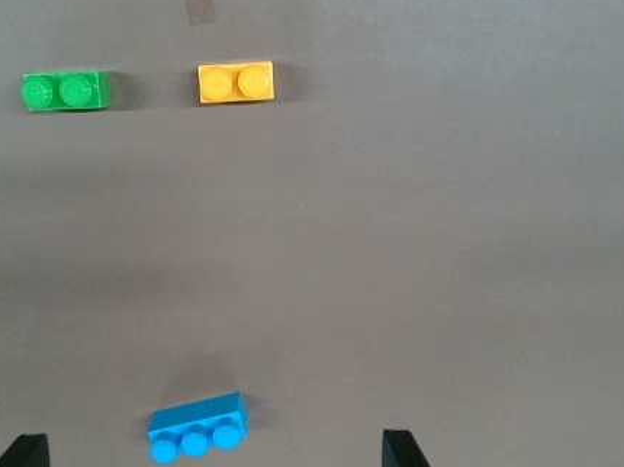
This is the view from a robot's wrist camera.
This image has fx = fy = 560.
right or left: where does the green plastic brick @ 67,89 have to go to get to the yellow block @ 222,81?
right
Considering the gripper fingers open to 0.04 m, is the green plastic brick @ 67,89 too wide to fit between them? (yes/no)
no
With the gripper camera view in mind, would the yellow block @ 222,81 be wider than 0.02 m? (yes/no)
yes
